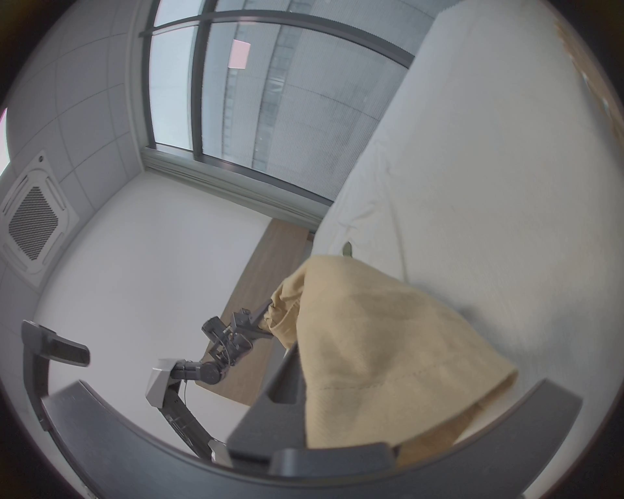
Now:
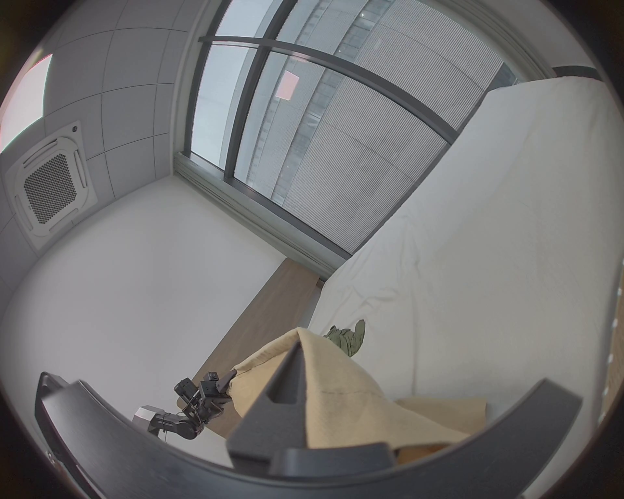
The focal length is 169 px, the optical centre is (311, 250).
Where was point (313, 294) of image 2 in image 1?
[306, 248]
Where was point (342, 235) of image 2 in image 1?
[324, 186]
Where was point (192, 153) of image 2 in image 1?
[158, 144]
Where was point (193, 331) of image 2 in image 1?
[196, 307]
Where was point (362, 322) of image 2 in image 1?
[348, 244]
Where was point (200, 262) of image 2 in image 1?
[189, 242]
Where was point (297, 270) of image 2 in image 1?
[285, 228]
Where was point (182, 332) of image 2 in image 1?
[186, 311]
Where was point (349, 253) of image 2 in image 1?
[333, 201]
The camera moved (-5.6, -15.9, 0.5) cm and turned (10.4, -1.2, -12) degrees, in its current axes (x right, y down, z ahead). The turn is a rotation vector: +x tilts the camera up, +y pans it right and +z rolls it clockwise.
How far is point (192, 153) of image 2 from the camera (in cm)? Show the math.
Same point in image 1: (158, 144)
Lens distortion: too large to triangulate
Depth by eye ≈ 183.8 cm
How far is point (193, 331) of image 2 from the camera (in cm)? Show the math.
Same point in image 1: (196, 307)
Lens distortion: too large to triangulate
Depth by eye ≈ 96.8 cm
